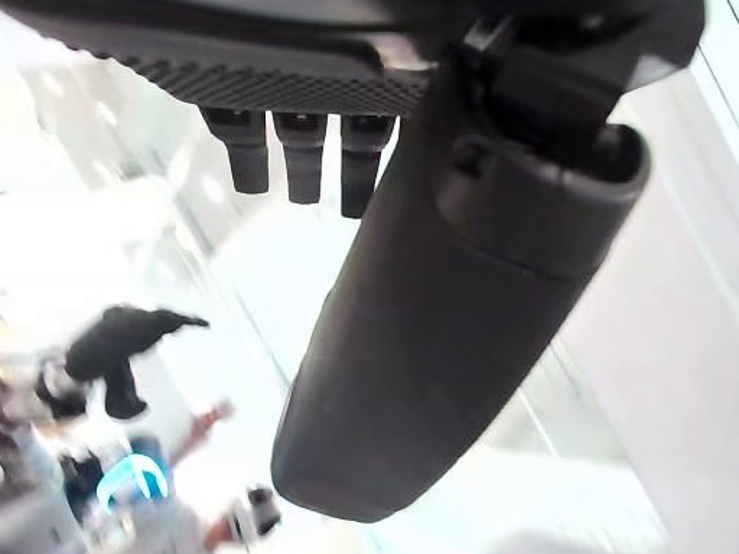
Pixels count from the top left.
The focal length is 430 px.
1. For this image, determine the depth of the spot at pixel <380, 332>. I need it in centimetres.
7.0 cm.
